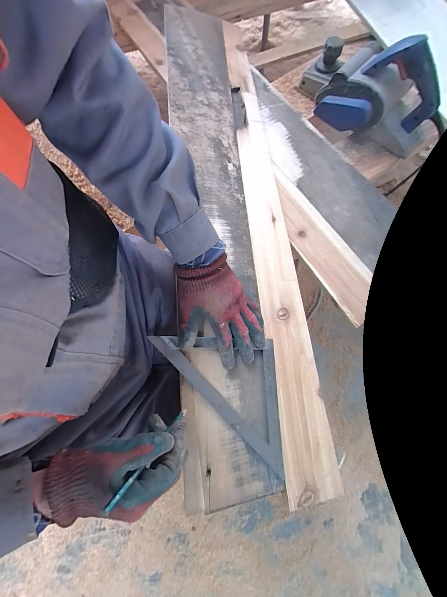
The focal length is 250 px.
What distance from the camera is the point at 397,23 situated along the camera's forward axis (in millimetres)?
695

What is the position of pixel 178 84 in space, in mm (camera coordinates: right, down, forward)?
(-96, -460, 532)

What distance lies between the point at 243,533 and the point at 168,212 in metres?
1.124

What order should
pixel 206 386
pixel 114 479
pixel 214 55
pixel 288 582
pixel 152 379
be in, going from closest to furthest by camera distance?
pixel 114 479
pixel 206 386
pixel 152 379
pixel 214 55
pixel 288 582

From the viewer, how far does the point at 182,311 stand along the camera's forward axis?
371mm

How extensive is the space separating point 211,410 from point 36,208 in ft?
1.069

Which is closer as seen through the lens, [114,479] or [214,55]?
[114,479]

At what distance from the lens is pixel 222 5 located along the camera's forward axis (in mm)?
720

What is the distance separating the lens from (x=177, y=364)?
375mm

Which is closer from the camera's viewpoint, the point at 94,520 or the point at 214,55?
the point at 214,55

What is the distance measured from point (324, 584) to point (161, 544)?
1.937 ft

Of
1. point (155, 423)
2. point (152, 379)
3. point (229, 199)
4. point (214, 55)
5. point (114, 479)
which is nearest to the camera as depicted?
point (114, 479)

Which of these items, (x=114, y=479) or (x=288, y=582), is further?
(x=288, y=582)

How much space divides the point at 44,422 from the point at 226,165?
51.8cm

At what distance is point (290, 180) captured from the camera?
560 mm

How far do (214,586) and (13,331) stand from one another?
121.0 cm

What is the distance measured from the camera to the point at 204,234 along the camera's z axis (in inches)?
13.49

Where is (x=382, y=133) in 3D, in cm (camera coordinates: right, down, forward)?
(37.4, -38.6, 58.1)

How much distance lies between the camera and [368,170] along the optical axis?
1.938 feet

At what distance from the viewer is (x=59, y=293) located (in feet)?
0.691

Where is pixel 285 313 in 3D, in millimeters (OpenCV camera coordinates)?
(116, 28, 461)

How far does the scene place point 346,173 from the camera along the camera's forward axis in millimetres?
567

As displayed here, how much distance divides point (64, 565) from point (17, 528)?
3.388 feet
